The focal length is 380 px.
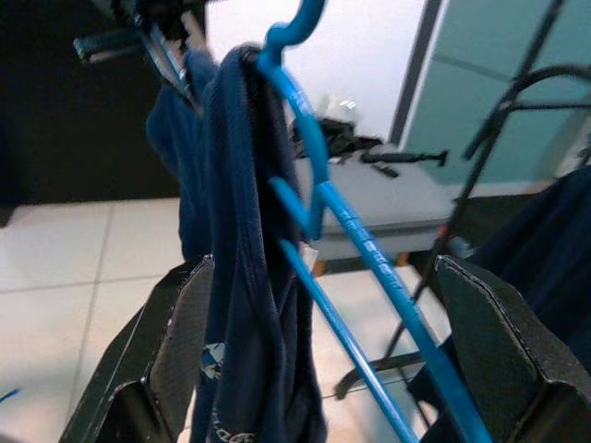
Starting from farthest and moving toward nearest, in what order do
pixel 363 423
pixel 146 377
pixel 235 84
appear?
pixel 363 423
pixel 235 84
pixel 146 377

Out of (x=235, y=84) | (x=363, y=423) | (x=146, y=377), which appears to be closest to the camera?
(x=146, y=377)

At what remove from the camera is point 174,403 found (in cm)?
7.5

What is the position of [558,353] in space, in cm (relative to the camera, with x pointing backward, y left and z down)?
(-7.1, -5.0, 2.6)

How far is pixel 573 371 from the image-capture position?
0.068 metres

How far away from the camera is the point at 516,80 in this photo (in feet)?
1.935

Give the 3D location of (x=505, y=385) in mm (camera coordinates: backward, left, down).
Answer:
(-74, -42, 34)

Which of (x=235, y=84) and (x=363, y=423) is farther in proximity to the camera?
(x=363, y=423)

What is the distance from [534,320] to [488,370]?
0.015m

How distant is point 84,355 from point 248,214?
1026 millimetres

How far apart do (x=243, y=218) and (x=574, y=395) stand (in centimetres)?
13.8

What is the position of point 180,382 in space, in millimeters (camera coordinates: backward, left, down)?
(-78, 24, 35)

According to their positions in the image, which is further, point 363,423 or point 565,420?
point 363,423

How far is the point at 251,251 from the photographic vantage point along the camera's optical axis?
0.584ft

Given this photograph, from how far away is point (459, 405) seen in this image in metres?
0.107

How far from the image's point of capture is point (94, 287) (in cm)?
111.8

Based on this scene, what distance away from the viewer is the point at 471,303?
0.089m

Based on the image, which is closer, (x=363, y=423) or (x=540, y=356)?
(x=540, y=356)

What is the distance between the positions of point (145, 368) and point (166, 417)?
0.043ft

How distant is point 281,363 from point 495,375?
0.481ft

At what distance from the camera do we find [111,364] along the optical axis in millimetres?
68

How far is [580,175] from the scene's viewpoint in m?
0.558
